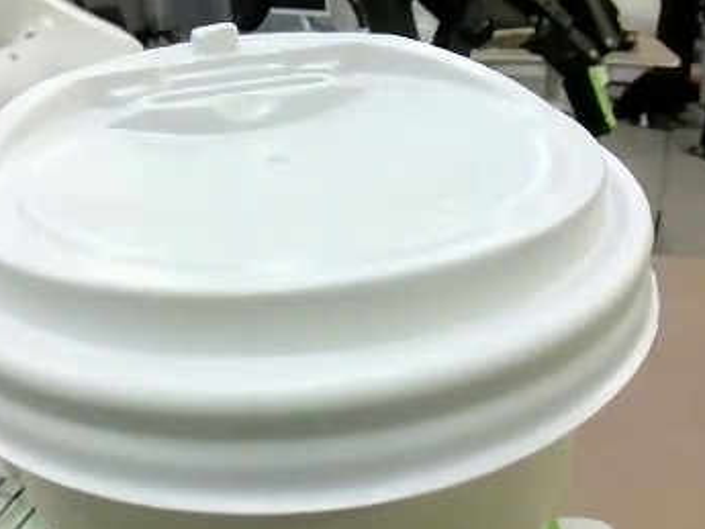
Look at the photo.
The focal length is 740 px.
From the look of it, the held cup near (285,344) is 59 mm from the camera.
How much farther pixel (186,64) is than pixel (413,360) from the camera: 43 mm.
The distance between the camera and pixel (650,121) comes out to 4324 mm.
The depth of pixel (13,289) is 63 mm.
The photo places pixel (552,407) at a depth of 66 mm.
